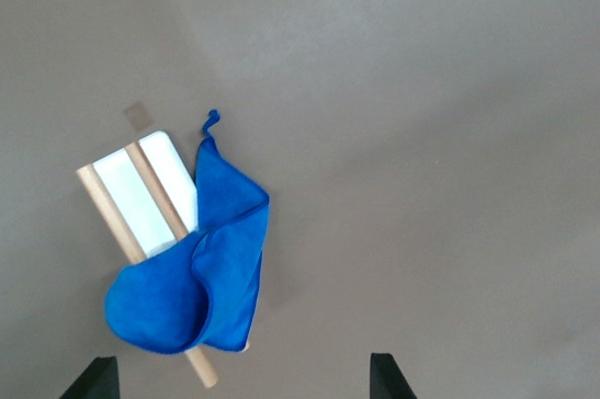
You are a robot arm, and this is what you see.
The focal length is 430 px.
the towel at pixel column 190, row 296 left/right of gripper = left
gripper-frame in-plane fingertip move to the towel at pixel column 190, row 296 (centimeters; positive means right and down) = [-6.7, 4.6]
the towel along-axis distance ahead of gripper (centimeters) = 22.7
